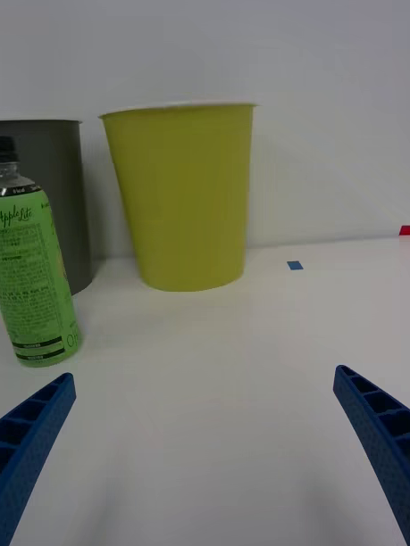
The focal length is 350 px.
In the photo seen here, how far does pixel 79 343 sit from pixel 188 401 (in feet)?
0.470

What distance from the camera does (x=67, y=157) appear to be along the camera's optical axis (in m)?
0.445

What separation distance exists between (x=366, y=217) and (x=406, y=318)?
0.302 m

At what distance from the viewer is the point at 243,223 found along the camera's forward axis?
48.7cm

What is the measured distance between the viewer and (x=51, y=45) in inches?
19.46

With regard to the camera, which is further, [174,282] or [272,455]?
[174,282]

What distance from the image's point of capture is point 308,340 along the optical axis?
0.347 m

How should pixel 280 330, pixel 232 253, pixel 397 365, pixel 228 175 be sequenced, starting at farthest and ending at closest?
1. pixel 232 253
2. pixel 228 175
3. pixel 280 330
4. pixel 397 365

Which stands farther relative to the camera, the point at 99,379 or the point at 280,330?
the point at 280,330

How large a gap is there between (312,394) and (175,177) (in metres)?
0.273

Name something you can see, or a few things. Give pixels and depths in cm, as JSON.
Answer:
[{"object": "green bottle", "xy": [32, 269], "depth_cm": 30.0}]

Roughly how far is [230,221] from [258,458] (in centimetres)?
30.1

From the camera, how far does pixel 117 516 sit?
0.639ft

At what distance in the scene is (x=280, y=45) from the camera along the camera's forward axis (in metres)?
0.513

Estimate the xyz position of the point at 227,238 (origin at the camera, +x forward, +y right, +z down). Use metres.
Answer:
(0.466, 0.030, -0.045)

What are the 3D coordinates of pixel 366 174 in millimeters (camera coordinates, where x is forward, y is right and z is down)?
(595, 275, -168)

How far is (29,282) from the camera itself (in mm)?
302

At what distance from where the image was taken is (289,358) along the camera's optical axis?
32.2 cm
